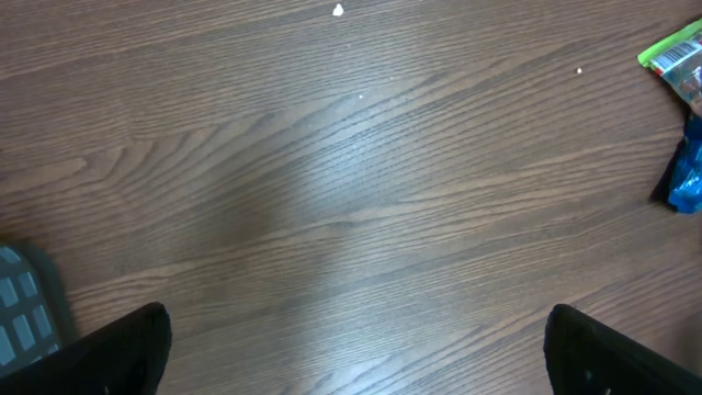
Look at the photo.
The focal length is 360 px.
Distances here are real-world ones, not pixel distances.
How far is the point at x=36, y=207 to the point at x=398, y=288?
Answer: ~37.3 cm
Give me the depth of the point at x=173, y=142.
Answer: ~35.4 cm
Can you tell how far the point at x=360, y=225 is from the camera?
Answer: ~38.1 cm
